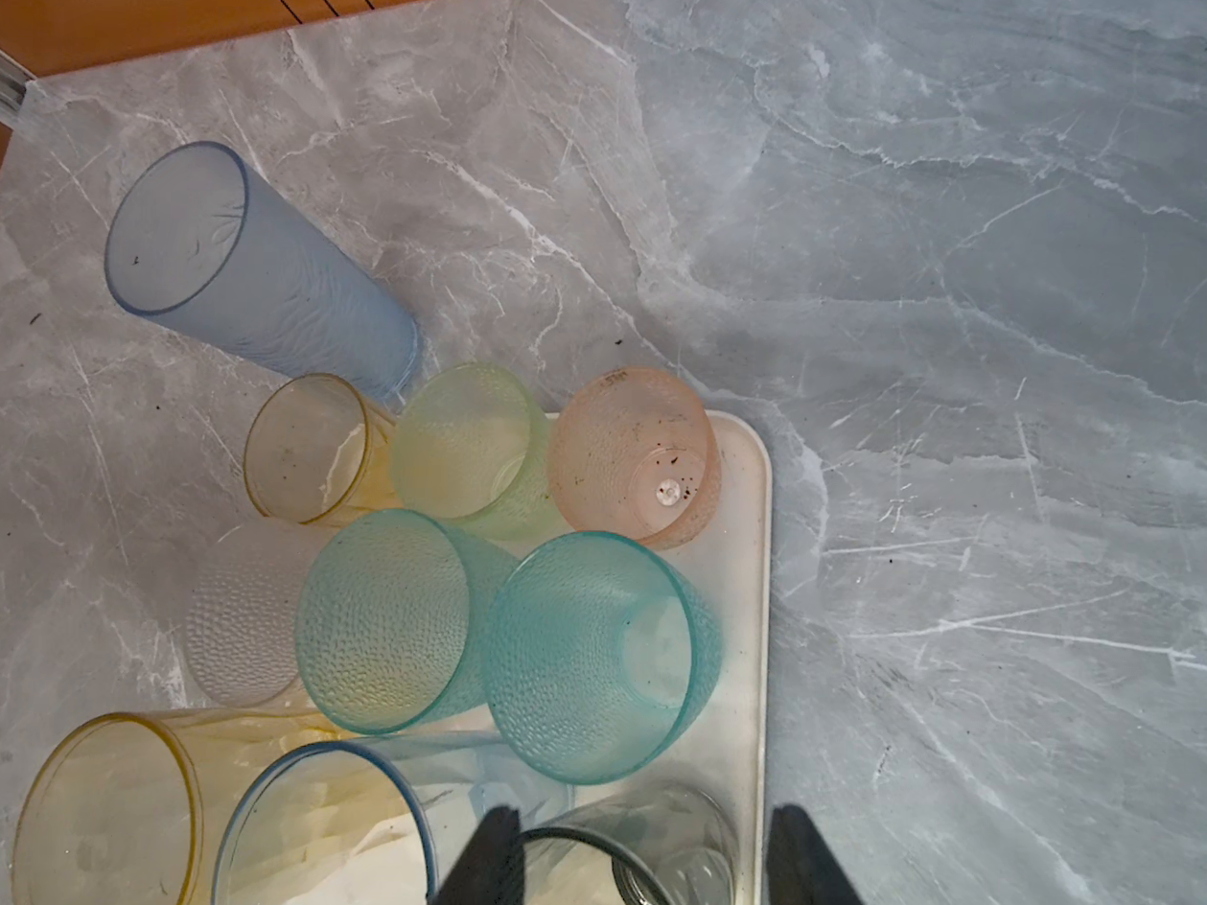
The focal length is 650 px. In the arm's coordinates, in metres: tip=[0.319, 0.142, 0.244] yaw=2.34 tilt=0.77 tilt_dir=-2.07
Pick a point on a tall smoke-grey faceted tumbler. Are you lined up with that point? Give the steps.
Tall smoke-grey faceted tumbler: at (304, 308)
Going straight down, the gripper lands at: (785, 713)
Offset right in the image ≈ -0.220 m
Offset up in the image ≈ 0.184 m
Image right, in the arm's axes = (cos(yaw), sin(yaw)) = (cos(2.34), sin(2.34)) = (-0.696, 0.718)
Image up, in the arm's axes = (-sin(yaw), cos(yaw)) = (-0.718, -0.696)
Move = offset right × image right + offset up × image up = -0.220 × (-0.696, 0.718) + 0.184 × (-0.718, -0.696) = (0.021, -0.286) m
Goal = tip + move = (0.319, 0.142) + (0.021, -0.286) = (0.340, -0.144) m
Distance to move = √(0.021² + (-0.286)²) = 0.287 m
Lined up (within 0.02 m)? 0.287 ≥ 0.02, so no
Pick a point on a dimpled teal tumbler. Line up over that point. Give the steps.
Dimpled teal tumbler: at (597, 639)
Going straight down, the gripper lands at: (785, 713)
Offset right in the image ≈ -0.052 m
Offset up in the image ≈ 0.030 m
Image right, in the arm's axes = (cos(yaw), sin(yaw)) = (cos(2.34), sin(2.34)) = (-0.696, 0.718)
Image up, in the arm's axes = (-sin(yaw), cos(yaw)) = (-0.718, -0.696)
Move = offset right × image right + offset up × image up = -0.052 × (-0.696, 0.718) + 0.030 × (-0.718, -0.696) = (0.015, -0.058) m
Goal = tip + move = (0.319, 0.142) + (0.015, -0.058) = (0.334, 0.084) m
Distance to move = √(0.015² + (-0.058)²) = 0.060 m
Already lined up (within 0.02 m)? 0.060 ≥ 0.02, so no
